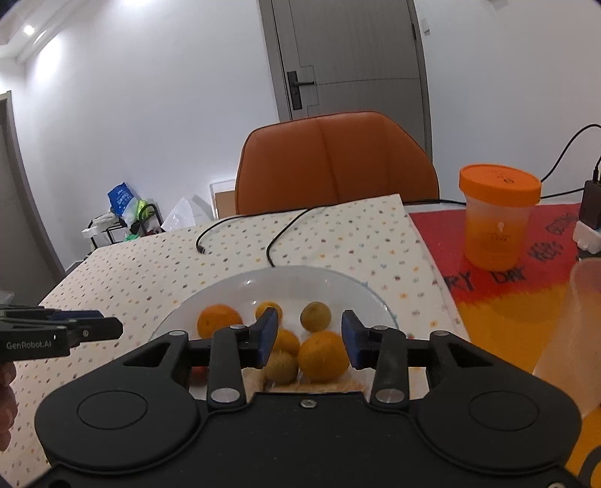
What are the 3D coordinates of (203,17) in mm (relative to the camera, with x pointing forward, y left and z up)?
(1185, 638, 1401)

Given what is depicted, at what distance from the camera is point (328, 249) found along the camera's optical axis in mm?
376

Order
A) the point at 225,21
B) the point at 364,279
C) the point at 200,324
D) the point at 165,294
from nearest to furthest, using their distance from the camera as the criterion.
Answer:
1. the point at 200,324
2. the point at 364,279
3. the point at 165,294
4. the point at 225,21

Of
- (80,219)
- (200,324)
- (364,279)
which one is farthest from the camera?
(80,219)

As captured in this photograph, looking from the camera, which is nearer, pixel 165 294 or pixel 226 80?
pixel 165 294

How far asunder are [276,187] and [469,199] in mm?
397

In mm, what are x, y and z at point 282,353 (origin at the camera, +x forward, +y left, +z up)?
(199, 20, -79)

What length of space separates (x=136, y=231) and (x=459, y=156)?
2056 millimetres

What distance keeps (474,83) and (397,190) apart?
0.743 metres

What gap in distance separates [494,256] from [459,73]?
1144 millimetres

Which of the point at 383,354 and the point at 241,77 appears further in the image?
the point at 241,77

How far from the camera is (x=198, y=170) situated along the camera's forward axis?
1691 mm

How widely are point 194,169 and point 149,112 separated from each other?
0.530 metres

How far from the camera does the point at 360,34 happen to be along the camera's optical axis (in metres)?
1.234

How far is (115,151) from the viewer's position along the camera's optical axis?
1.608 m

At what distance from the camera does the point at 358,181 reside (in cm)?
65.3

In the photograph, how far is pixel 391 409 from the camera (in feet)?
0.170

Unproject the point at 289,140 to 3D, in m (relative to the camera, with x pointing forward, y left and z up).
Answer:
(0.604, 0.044, 0.242)

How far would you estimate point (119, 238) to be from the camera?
191.2cm

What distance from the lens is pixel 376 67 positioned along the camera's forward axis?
1328 mm

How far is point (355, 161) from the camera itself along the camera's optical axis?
0.643 m

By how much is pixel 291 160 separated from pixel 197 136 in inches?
50.81

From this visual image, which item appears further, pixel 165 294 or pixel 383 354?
pixel 165 294
